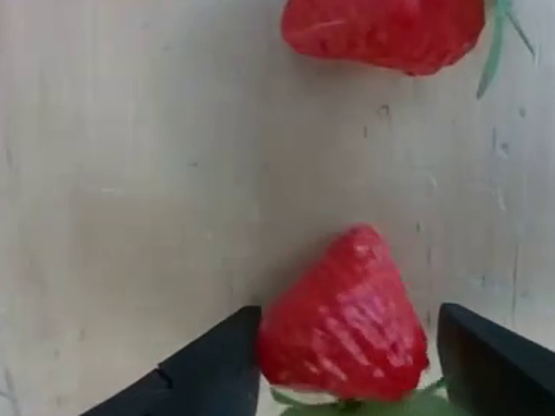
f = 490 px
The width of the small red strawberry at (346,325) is 3.0 cm.
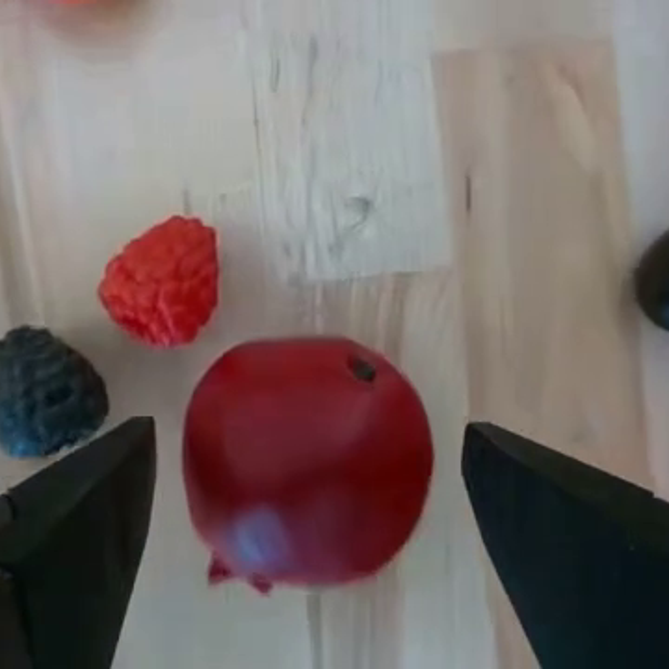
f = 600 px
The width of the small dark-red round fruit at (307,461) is 4.3 cm.
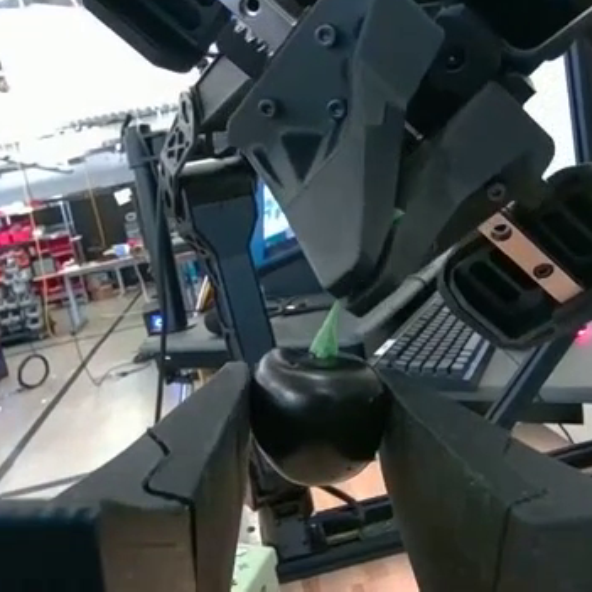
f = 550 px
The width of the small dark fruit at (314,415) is 2.3 cm.
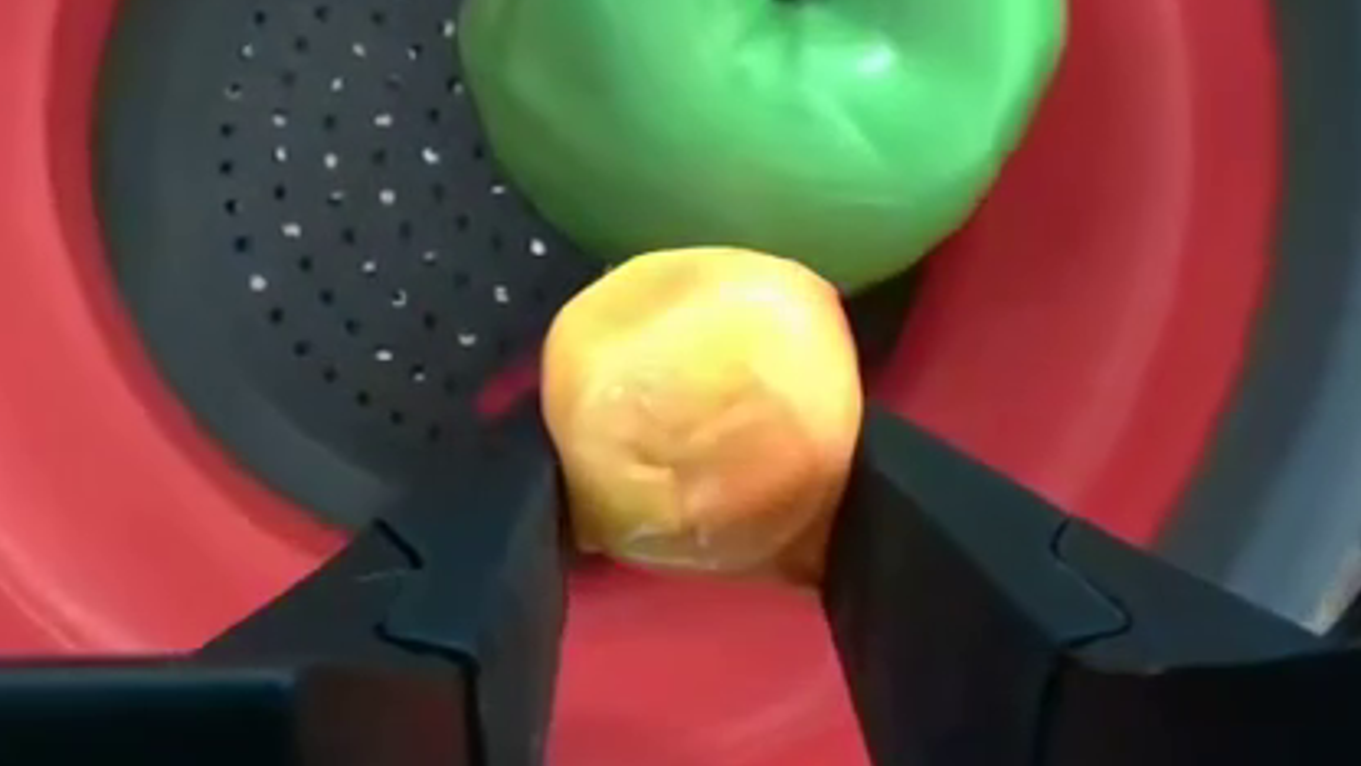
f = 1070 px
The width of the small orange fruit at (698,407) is 2.7 cm.
